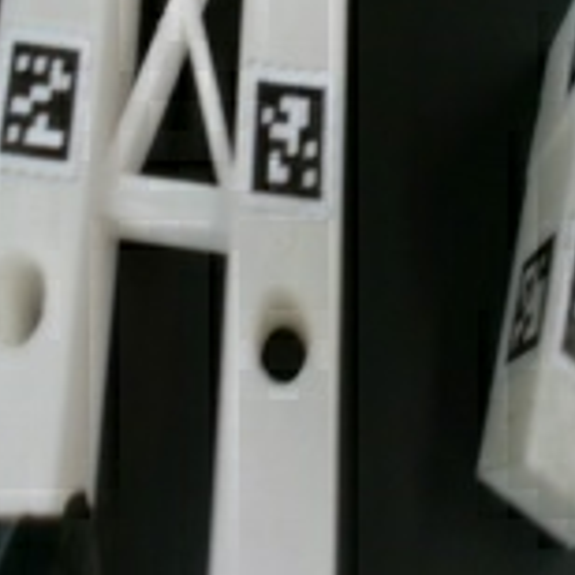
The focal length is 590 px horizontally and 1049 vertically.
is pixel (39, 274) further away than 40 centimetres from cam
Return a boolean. False
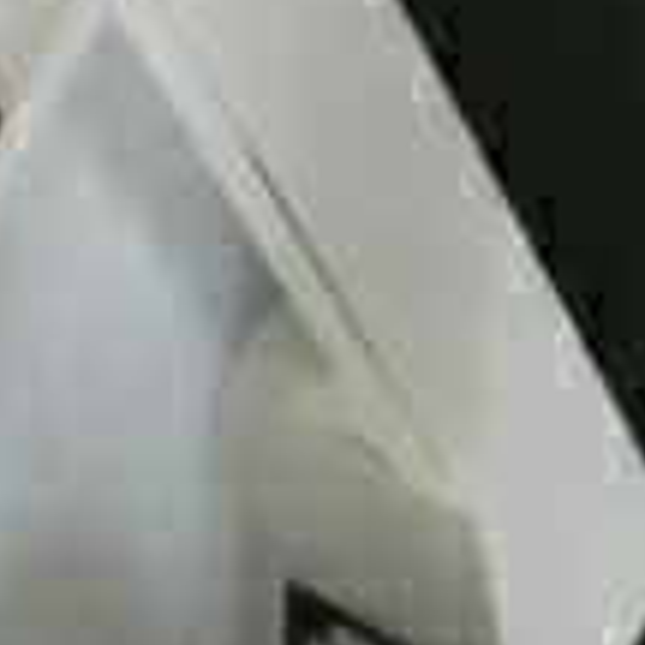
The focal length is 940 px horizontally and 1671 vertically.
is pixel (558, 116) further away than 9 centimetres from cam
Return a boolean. True
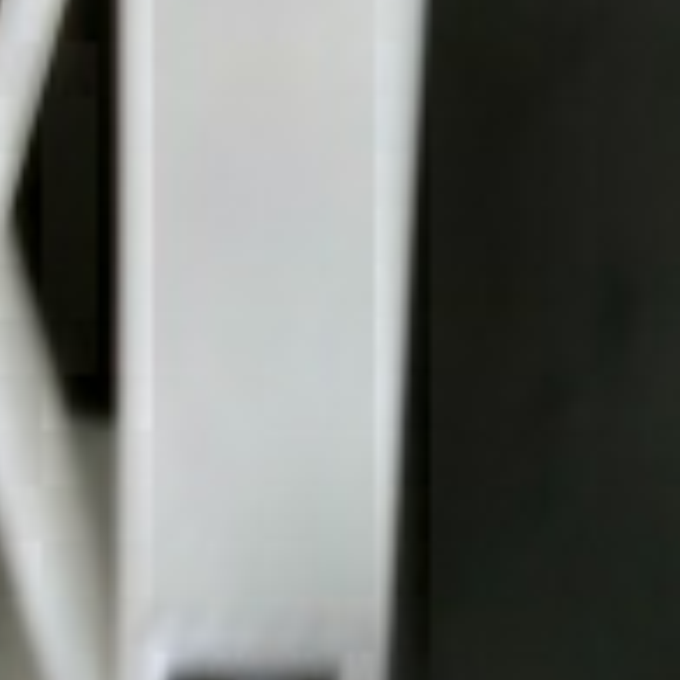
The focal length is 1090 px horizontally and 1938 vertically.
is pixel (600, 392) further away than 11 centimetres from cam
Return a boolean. True
